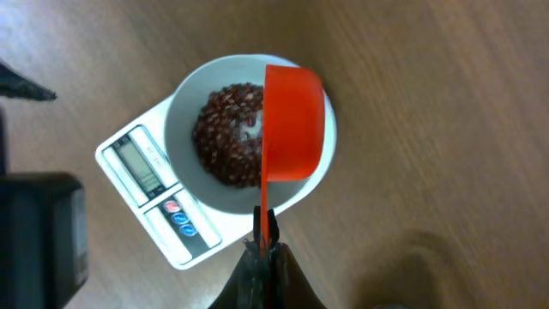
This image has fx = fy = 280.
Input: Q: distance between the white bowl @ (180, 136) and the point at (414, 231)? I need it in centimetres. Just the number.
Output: 26.8
